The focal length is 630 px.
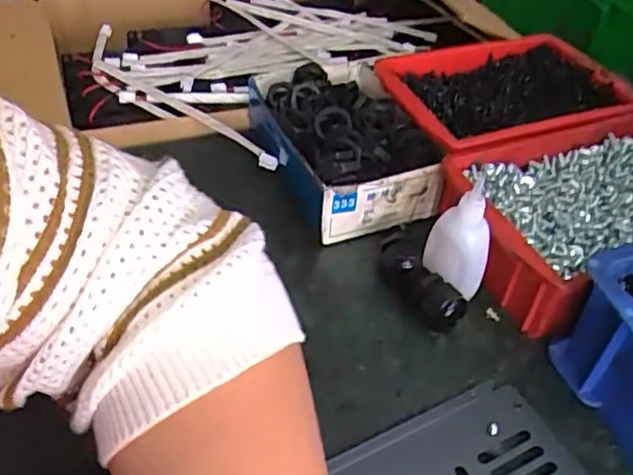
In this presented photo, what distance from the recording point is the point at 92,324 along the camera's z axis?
20.7 cm

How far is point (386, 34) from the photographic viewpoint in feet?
2.237

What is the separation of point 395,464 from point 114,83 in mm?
412

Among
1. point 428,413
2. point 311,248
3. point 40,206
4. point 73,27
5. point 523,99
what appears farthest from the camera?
point 73,27

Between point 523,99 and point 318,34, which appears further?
point 318,34

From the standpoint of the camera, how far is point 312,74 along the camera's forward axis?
1.741ft

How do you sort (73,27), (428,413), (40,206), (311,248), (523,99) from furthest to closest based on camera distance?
(73,27), (523,99), (311,248), (428,413), (40,206)

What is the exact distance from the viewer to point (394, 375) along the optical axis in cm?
37.5

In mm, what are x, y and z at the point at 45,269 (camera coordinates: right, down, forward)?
(-85, 10, 199)

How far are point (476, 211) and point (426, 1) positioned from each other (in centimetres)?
41.6

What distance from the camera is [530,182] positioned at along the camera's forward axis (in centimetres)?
46.1

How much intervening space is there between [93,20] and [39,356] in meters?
0.536

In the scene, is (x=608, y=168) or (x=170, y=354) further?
(x=608, y=168)

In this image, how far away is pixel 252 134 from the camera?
51.8 cm

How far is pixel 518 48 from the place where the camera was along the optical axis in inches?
23.08

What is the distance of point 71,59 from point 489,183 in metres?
0.399

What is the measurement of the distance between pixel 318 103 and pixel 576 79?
23.1 centimetres

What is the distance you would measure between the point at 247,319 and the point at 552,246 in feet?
0.855

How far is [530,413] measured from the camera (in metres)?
0.352

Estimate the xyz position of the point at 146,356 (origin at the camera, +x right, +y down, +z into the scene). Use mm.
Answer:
(-55, 39, 206)

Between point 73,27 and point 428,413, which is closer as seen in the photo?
point 428,413

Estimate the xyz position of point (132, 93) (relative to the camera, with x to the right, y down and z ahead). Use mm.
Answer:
(-158, -123, 541)

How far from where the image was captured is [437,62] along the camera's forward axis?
1.859 ft
